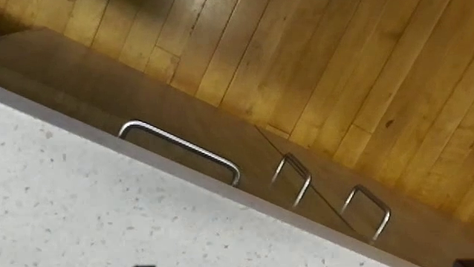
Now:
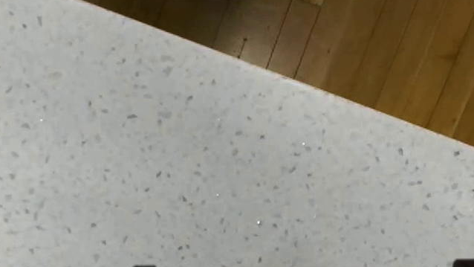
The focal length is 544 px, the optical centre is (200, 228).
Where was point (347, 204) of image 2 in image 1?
out of view
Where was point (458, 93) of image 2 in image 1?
[397, 71]
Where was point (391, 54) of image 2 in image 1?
[342, 28]
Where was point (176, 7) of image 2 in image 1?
out of view
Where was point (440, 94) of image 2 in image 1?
[381, 70]
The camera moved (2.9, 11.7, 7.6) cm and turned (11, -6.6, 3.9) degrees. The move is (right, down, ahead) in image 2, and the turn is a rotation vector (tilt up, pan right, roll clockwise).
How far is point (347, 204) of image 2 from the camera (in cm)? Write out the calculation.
Match in image 1: out of view, so can't triangulate
Depth by eye ~ 26.0 cm
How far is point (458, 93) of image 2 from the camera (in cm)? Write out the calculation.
Match in image 1: (397, 71)
Lens distortion: small
Corrected for the turn = (397, 71) rotated by (-11, 6.6, -3.9) degrees = (454, 160)
Disparity in y = 160 - 93 = 67 px
Pixels from centre = 160 - 228 = -68 px
Depth = (focal length * move down - pixels from centre * move ahead) / disparity = (544 * 11.7 - (-68) * 7.6) / 67 = (6364.8 - (-516.8)) / 67 = 6881.6 / 67 = 102.7 cm
